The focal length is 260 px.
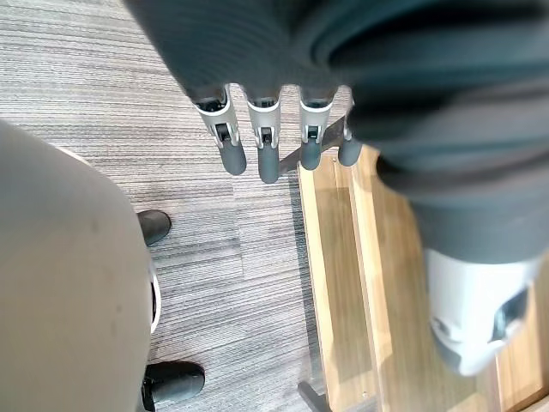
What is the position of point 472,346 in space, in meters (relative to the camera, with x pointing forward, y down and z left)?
(0.061, 0.031, -0.044)

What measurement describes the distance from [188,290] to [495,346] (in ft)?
1.750

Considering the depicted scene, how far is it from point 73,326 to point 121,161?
1.511 ft

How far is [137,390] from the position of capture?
150mm

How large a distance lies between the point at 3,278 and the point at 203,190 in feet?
1.523

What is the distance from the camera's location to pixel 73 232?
12.1 centimetres

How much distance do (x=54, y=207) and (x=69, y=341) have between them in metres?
0.058

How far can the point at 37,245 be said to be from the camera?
10.3 cm

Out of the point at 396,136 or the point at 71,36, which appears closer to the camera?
the point at 396,136

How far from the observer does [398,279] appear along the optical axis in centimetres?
36.4

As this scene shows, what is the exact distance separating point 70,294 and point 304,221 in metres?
0.444

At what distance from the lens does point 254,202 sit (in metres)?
0.587

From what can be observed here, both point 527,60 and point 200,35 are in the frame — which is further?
point 200,35

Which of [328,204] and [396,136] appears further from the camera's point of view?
[328,204]

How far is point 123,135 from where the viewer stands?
1.619ft

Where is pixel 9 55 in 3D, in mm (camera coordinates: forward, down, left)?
(435, -270, 470)

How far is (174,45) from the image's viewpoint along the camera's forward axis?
0.218 ft

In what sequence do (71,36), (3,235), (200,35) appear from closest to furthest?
(200,35) → (3,235) → (71,36)

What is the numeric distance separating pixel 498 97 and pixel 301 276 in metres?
0.609

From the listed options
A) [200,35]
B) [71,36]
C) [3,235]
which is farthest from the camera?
[71,36]

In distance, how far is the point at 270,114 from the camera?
0.127 metres

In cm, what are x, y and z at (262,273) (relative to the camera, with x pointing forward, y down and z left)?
(58.7, 13.7, 4.4)

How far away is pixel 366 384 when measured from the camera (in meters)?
0.544
